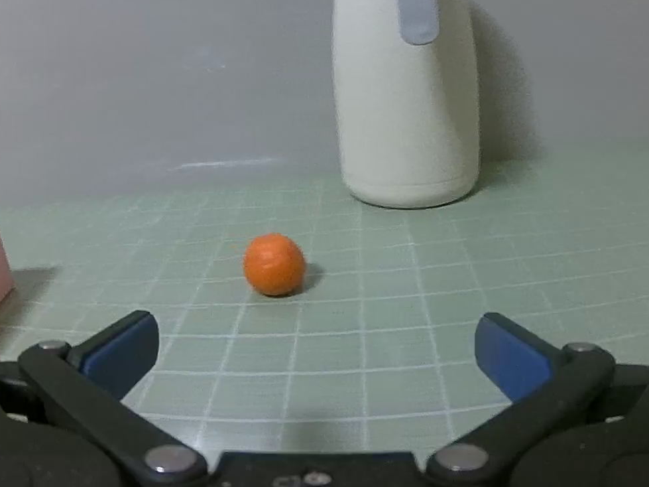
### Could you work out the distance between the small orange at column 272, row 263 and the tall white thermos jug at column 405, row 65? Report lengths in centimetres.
18.9 centimetres

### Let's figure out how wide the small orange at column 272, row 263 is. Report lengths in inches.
1.6 inches

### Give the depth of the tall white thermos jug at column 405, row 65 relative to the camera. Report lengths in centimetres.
37.6 centimetres

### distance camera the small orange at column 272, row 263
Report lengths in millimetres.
305 millimetres

